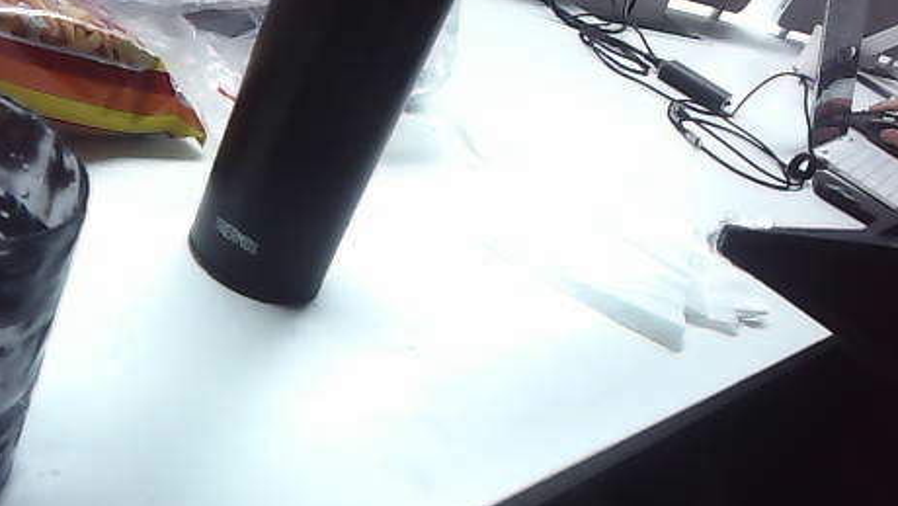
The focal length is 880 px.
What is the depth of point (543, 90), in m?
0.84
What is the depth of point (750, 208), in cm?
82.4
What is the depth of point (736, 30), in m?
1.78
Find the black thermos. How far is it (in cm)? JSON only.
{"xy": [342, 67], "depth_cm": 32.5}
